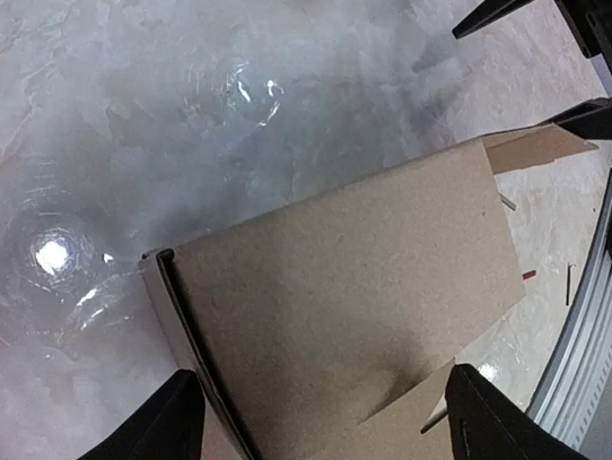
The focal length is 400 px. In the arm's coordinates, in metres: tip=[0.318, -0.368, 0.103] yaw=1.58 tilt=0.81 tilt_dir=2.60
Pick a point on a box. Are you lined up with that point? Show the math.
Box: at (321, 317)
Spot straight below the gripper: (323, 388)
Error right in the image ≈ -0.006 m
Error up in the image ≈ 0.020 m
Image right, in the arm's axes = (cos(yaw), sin(yaw)) = (cos(1.58), sin(1.58)) = (-0.009, 1.000)
Image up, in the arm's axes = (-sin(yaw), cos(yaw)) = (-1.000, -0.009)
Move = error right × image right + error up × image up = -0.006 × (-0.009, 1.000) + 0.020 × (-1.000, -0.009) = (-0.020, -0.006) m
New position = tip + move = (0.318, -0.368) + (-0.020, -0.006) = (0.298, -0.374) m
Length of the move = √((-0.020)² + (-0.006)²) = 0.021 m
Lined up (within 0.02 m)? 0.021 ≥ 0.02, so no
